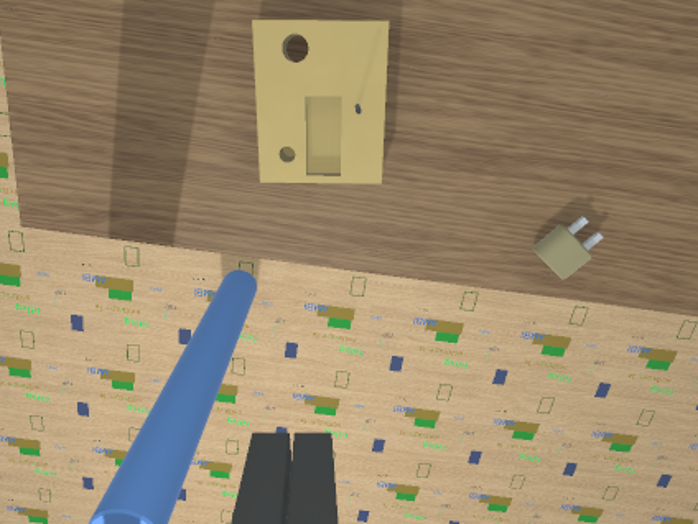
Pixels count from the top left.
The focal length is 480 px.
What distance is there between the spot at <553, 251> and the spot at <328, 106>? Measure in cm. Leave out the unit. 23.9
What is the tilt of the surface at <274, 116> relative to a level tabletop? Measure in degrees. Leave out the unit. 0
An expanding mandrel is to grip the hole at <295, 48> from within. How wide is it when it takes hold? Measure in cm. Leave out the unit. 2.0
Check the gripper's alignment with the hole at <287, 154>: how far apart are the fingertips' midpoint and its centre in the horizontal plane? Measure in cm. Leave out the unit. 4.1
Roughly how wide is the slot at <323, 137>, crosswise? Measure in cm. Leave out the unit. 2.9
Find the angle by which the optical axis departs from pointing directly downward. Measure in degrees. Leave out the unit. 23
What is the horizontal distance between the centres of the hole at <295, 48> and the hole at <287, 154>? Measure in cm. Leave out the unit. 8.2
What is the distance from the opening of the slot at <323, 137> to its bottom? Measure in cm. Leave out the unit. 1.1
